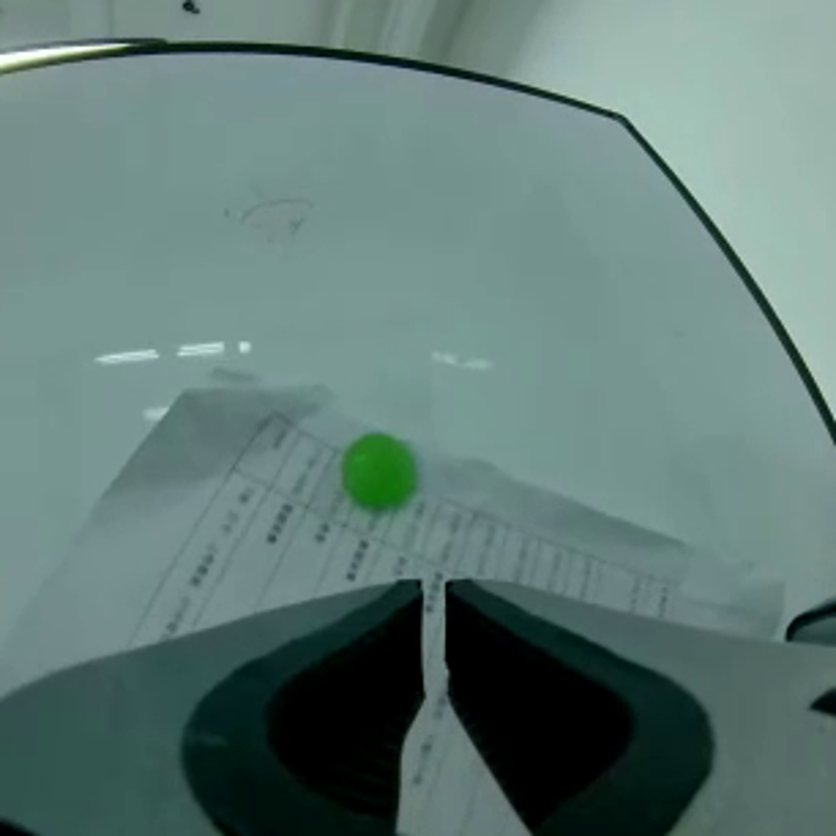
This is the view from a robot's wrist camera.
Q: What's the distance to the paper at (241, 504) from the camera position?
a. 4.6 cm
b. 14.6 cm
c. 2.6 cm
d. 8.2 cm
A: b.
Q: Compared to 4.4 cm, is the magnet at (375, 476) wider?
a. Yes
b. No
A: b.
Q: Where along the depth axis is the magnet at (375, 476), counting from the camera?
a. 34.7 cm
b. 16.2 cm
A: b.
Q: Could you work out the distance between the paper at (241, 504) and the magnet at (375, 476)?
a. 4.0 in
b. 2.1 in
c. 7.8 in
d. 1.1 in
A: b.
